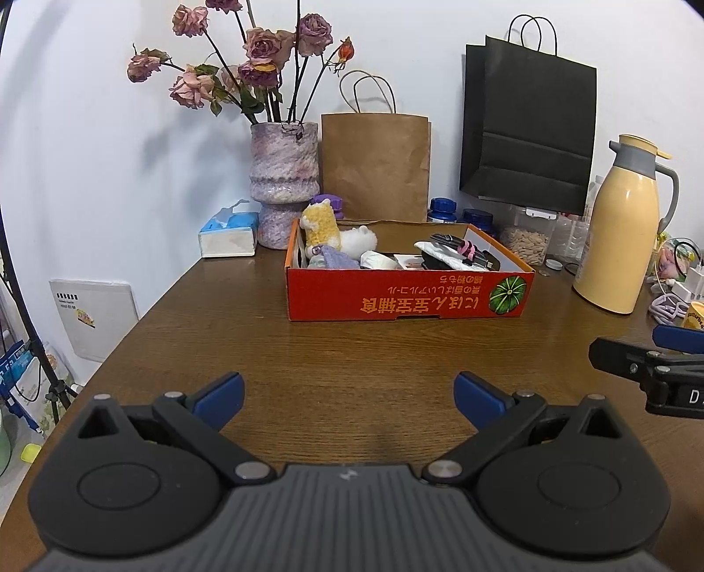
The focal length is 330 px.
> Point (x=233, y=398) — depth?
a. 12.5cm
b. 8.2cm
a
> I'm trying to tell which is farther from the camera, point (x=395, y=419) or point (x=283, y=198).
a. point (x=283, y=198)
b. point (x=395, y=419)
a
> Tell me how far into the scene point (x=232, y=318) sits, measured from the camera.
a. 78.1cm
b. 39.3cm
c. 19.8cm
b
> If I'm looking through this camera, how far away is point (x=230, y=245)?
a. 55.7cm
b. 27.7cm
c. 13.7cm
a
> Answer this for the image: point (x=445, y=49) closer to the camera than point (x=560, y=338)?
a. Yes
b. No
b
